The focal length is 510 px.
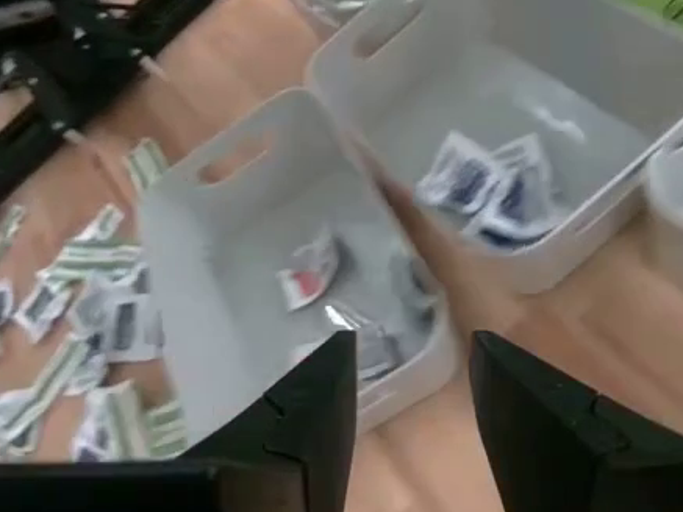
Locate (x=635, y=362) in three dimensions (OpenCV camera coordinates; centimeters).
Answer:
(14.9, 5.4, 24.6)

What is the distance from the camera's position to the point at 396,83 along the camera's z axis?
0.360m

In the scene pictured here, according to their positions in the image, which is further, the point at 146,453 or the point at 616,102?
the point at 146,453

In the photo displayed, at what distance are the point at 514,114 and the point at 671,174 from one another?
13.1cm

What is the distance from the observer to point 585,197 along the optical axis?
28.7 cm

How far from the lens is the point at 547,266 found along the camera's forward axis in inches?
9.70

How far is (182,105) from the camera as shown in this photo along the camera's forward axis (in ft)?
1.612

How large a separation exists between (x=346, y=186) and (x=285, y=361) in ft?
0.424

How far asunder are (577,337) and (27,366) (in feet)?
1.382

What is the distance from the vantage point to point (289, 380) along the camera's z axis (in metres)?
0.081

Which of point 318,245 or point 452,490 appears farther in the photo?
point 318,245

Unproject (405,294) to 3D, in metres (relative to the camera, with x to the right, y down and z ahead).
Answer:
(0.040, 0.023, 0.309)

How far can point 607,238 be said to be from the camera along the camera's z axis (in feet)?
0.873

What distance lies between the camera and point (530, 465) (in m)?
0.073

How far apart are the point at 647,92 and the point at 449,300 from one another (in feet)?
0.510

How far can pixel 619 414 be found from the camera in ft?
0.214

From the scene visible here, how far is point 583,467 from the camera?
0.058 metres

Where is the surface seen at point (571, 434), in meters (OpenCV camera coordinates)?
(0.029, 0.022, 0.061)

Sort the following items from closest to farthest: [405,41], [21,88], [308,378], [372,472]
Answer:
[308,378] < [372,472] < [405,41] < [21,88]

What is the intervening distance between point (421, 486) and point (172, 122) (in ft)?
1.277

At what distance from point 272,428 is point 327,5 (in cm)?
35.2

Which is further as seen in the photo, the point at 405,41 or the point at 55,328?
the point at 55,328

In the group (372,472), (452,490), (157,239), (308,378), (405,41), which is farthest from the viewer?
(405,41)
